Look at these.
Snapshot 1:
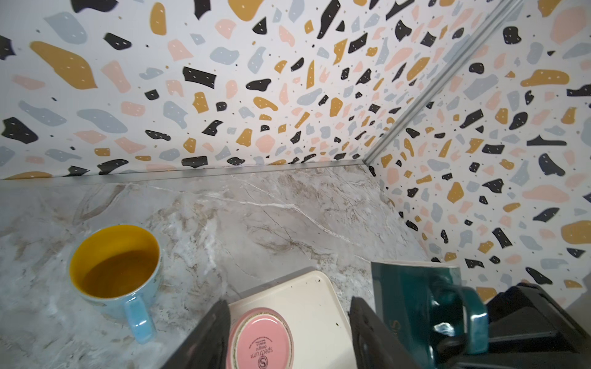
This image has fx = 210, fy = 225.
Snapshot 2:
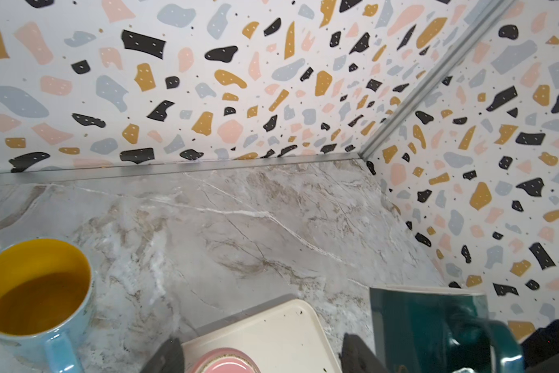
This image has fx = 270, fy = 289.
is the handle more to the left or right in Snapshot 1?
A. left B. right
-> A. left
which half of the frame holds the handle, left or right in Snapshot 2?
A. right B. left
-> B. left
